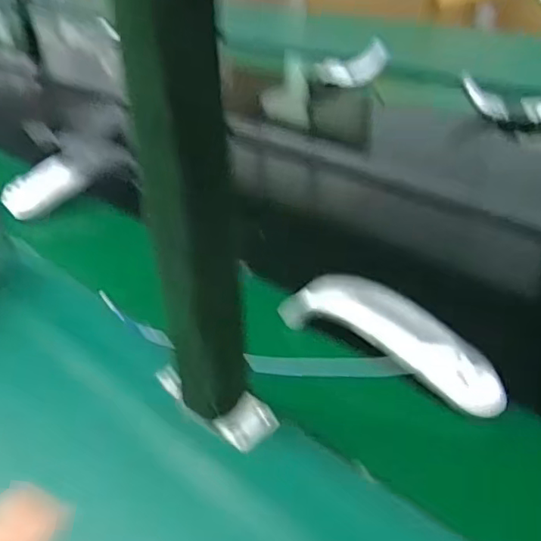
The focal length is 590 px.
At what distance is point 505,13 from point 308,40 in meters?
0.712

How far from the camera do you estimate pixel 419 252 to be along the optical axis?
123.8cm

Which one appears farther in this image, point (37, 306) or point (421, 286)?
point (421, 286)

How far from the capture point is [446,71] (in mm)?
1077

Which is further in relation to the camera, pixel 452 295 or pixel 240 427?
pixel 452 295

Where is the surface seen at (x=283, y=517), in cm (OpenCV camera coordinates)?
(0.9, 16.8, 39.0)

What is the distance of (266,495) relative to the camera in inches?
15.96

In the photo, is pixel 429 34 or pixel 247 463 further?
pixel 429 34

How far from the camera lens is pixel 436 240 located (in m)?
1.214

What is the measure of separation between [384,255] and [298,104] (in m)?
0.357

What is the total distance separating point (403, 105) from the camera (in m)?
1.137

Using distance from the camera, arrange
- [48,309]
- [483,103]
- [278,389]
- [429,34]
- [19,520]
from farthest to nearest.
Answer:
[429,34] → [483,103] → [278,389] → [48,309] → [19,520]

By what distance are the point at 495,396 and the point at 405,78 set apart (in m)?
0.796

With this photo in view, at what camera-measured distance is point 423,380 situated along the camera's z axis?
464 millimetres

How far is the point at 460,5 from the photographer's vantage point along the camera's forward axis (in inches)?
64.05

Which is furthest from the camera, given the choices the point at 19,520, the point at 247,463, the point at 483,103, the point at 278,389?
the point at 483,103

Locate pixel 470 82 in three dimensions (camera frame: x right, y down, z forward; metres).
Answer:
(0.308, -0.290, 0.941)

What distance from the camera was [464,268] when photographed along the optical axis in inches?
47.19

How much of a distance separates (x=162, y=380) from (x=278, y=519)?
15.8 cm

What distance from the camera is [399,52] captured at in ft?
3.597

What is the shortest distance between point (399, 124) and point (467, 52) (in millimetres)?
169

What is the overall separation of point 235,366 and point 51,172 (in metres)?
0.472

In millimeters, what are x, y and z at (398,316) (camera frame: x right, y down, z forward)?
(109, 40, 505)
